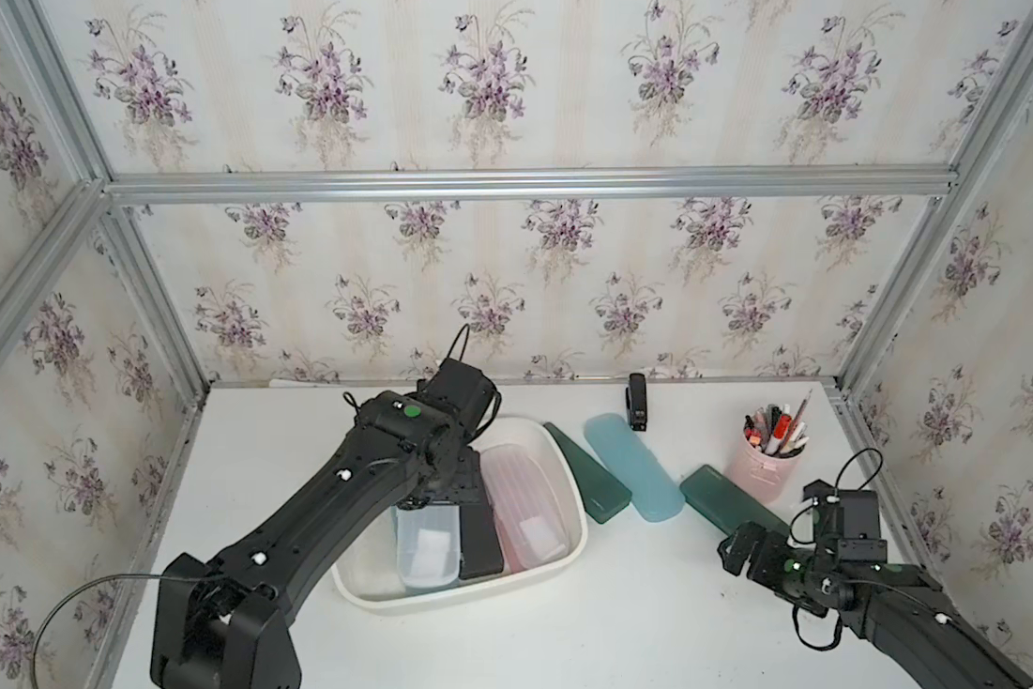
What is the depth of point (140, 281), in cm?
105.3
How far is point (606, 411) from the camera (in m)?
1.197
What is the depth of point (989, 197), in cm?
95.2
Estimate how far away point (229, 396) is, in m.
1.226
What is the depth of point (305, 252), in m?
1.068
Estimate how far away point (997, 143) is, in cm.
91.3
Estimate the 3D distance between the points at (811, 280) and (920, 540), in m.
0.452
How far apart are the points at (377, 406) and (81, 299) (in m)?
0.559
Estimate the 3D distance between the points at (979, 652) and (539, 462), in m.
0.655
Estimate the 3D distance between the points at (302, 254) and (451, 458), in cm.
59.3
